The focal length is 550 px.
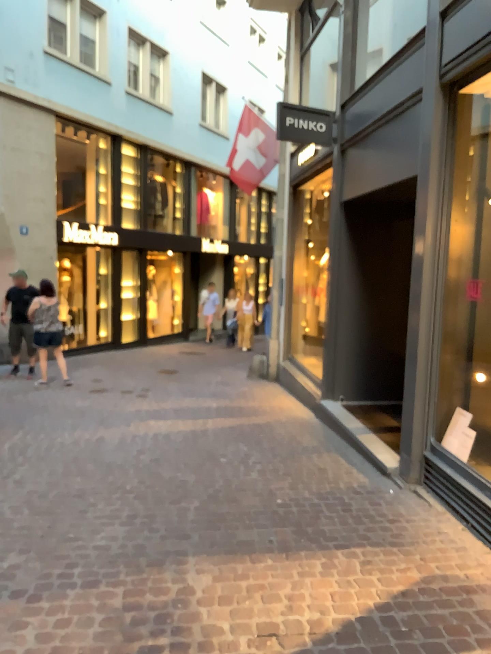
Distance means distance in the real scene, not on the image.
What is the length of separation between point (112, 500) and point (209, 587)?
1.29 meters

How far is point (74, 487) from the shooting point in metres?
3.84

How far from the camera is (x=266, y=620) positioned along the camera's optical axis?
2.26 m

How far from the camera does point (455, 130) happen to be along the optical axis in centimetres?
376

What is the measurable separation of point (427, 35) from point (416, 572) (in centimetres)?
340

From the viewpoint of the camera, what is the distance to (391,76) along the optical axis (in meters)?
4.70

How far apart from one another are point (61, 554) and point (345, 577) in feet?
4.72

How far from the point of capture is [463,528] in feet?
10.6

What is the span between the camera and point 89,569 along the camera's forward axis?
8.79 feet

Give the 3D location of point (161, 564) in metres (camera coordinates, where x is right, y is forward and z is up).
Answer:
(-0.41, 2.73, -1.21)

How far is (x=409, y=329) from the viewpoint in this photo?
406 cm

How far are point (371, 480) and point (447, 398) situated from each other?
2.68 feet

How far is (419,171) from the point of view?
3.94 meters

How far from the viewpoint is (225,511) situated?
136 inches

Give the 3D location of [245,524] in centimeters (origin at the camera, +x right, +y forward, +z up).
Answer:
(1, 326, -121)

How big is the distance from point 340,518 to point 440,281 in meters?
1.75

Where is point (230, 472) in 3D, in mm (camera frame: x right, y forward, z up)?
(-110, 4227, -1172)
